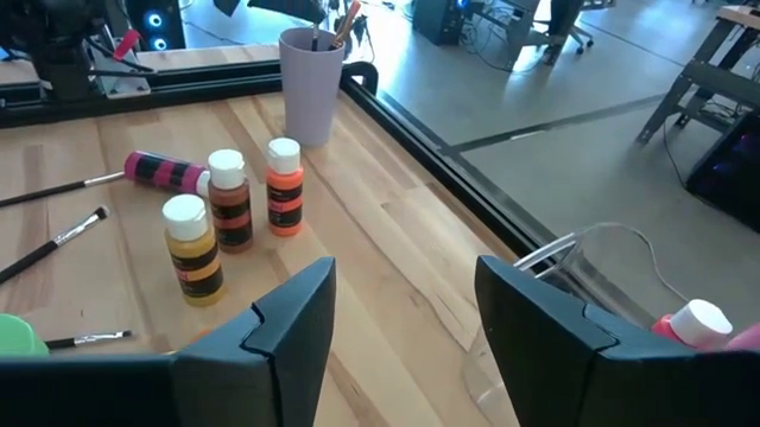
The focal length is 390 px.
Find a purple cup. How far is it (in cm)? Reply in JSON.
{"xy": [312, 69], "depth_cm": 44.1}
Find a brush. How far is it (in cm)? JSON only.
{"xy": [99, 215], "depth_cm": 37.2}
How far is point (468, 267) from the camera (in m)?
0.399
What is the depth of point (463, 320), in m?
0.351
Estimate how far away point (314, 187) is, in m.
0.454
